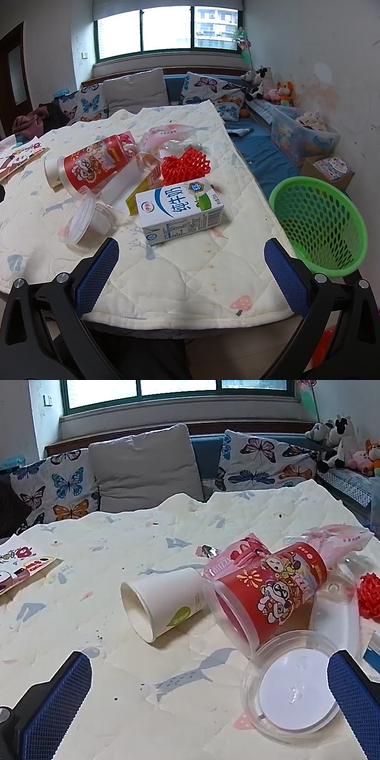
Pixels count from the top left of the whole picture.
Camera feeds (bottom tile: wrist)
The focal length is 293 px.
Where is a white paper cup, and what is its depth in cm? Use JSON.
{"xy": [159, 609], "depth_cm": 29.6}
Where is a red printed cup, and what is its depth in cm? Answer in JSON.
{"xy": [269, 591], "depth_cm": 26.1}
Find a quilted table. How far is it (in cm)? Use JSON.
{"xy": [121, 728], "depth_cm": 22.6}
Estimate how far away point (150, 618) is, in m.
0.288
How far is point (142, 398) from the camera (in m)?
2.136
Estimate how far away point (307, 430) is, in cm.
192.4
